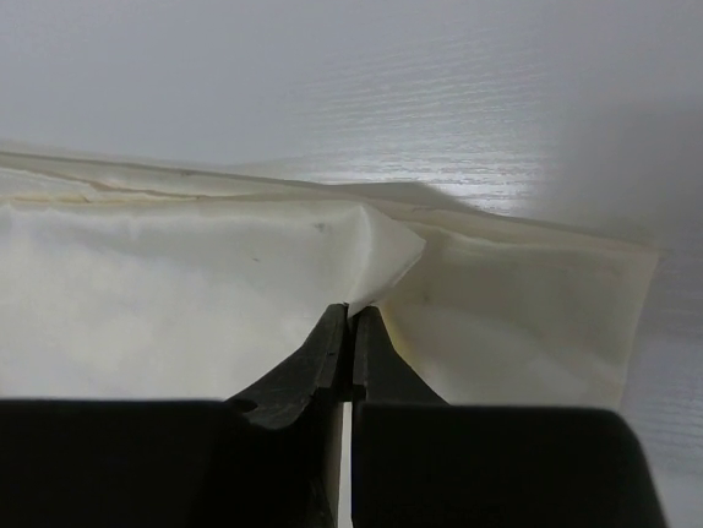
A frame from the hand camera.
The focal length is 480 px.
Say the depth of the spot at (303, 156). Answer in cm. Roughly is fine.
17 cm.
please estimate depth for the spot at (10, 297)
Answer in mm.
299 mm.
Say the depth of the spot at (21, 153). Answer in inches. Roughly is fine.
10 in.
